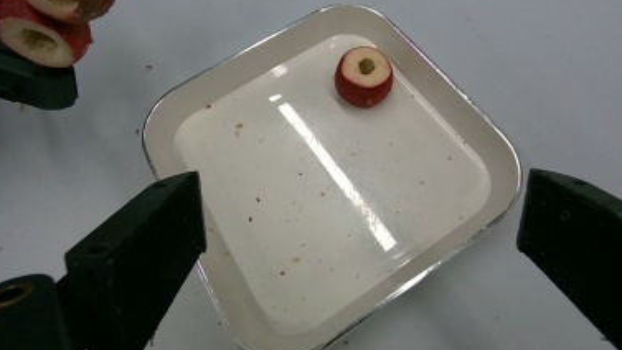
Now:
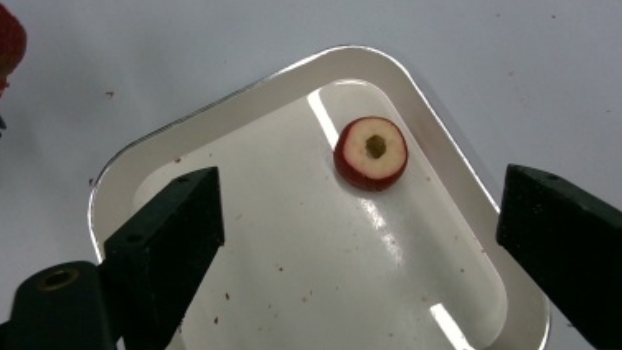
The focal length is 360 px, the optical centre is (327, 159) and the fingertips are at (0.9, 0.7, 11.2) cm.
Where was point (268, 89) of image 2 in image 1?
[277, 42]
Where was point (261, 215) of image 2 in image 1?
[281, 137]
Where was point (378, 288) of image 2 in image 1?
[381, 178]
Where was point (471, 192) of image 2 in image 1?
[450, 99]
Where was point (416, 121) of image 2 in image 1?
[398, 55]
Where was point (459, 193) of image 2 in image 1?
[439, 103]
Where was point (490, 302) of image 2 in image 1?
[475, 181]
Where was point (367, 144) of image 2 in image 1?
[360, 65]
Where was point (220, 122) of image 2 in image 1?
[242, 72]
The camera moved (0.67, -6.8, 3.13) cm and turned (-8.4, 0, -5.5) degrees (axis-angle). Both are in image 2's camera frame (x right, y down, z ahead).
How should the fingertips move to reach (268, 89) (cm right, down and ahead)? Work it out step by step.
In image 1: (277, 42)
Lens distortion: small
Without the rotation = (277, 42) rotated by (8.4, 0, 5.5) degrees = (289, -24)
Disparity in y = -24 - 89 = -113 px
Pixels from centre = -24 - 159 = -183 px
Depth = (focal length * move down - pixels from centre * move ahead) / disparity = (360 * (-6.8) - (-183) * 3.13) / (-113) = (-2448 - (-572.79)) / (-113) = -1875.21 / (-113) = 16.6 cm
Right of the camera = (x - centre x) * depth / focal length = (268 - 327) * 16.6 / 360 = -2.7 cm
Down from the camera = (y - centre y) * depth / focal length = (89 - 159) * 16.6 / 360 = -3.2 cm
From the fingertips = (right, down, depth) - fingertips = (-2.7, -3.2, 16.6) - (0.9, 0.7, 11.2) = (-3.6, -3.9, 5.4) cm
Between the fingers? no
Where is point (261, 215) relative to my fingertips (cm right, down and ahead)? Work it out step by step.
In image 1: (281, 137)
Lens distortion: small
Without the rotation = (281, 137) rotated by (8.4, 0, 5.5) degrees = (285, 79)
Disparity in y = 79 - 215 = -136 px
Pixels from centre = 79 - 159 = -80 px
Depth = (focal length * move down - pixels from centre * move ahead) / disparity = (360 * (-6.8) - (-80) * 3.13) / (-136) = (-2448 - (-250.4)) / (-136) = -2197.6 / (-136) = 16.2 cm
Right of the camera = (x - centre x) * depth / focal length = (261 - 327) * 16.2 / 360 = -3.0 cm
Down from the camera = (y - centre y) * depth / focal length = (215 - 159) * 16.2 / 360 = 2.5 cm
From the fingertips = (right, down, depth) - fingertips = (-3.0, 2.5, 16.2) - (0.9, 0.7, 11.2) = (-3.9, 1.8, 5.0) cm
Between the fingers? no
